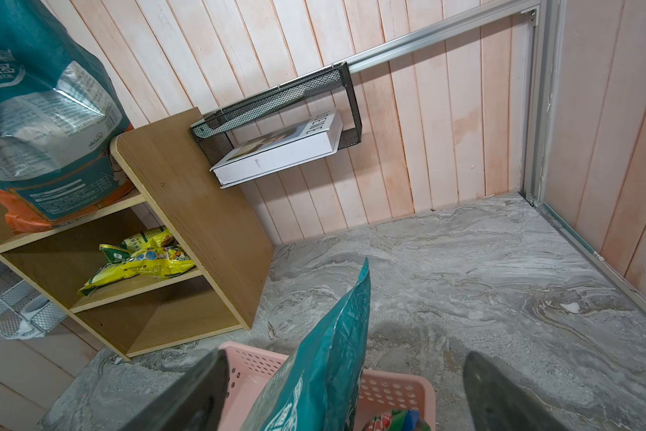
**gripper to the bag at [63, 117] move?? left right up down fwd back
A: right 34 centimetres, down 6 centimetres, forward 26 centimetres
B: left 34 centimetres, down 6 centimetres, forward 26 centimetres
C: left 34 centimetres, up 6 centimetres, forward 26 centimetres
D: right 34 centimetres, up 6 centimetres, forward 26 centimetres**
C

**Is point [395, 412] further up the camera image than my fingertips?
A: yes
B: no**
B

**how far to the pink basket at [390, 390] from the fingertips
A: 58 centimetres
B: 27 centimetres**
B

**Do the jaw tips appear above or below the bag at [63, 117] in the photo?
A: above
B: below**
B

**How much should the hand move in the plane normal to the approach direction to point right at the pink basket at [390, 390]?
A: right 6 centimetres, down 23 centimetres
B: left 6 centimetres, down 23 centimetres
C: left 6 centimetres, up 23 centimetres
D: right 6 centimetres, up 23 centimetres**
A

